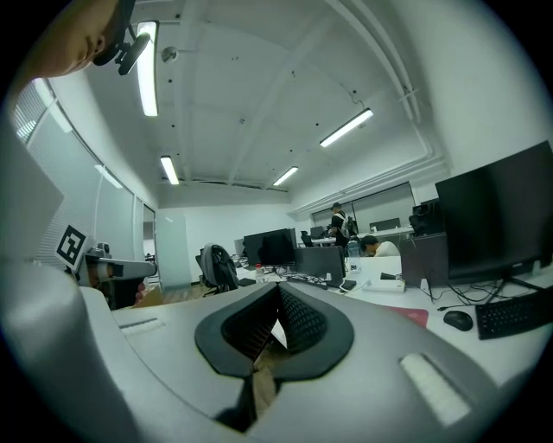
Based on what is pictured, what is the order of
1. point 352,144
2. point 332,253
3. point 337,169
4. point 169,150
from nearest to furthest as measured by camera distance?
1. point 332,253
2. point 169,150
3. point 352,144
4. point 337,169

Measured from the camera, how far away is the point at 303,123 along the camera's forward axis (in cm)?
250.8

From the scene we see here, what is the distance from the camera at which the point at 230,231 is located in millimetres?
4252

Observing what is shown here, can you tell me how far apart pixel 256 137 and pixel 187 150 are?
70.51 inches

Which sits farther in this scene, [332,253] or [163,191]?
[163,191]

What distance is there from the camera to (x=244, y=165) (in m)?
3.906

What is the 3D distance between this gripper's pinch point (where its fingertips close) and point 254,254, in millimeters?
1381

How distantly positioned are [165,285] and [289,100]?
5.362 meters

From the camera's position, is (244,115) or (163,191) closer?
(244,115)

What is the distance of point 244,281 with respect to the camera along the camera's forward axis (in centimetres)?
114.4

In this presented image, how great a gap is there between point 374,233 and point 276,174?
377.9cm

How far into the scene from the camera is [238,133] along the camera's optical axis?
102.37 inches

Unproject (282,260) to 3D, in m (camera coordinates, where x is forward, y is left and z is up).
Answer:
(1.223, -0.043, -0.418)

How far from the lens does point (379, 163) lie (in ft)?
8.736

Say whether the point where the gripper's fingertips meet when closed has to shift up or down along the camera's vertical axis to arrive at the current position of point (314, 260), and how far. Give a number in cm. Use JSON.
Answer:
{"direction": "down", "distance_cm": 30.1}

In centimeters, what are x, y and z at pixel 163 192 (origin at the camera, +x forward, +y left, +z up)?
(338.1, 371.7, 82.8)

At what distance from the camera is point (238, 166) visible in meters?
3.633

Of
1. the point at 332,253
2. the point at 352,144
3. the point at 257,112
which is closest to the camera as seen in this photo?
the point at 332,253

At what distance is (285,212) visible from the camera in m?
5.637

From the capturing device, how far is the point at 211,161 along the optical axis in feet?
11.076

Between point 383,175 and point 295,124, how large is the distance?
229.5 centimetres

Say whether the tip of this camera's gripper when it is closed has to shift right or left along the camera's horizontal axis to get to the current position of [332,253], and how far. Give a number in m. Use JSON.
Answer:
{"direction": "right", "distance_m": 0.395}

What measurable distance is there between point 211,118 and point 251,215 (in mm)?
3379

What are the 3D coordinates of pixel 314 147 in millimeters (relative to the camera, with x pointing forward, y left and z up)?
(3327, -1027, 1988)

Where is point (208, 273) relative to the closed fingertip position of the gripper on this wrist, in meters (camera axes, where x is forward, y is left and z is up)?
(0.819, 0.550, -0.398)

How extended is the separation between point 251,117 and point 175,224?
3.633 metres

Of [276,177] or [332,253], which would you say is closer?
[332,253]
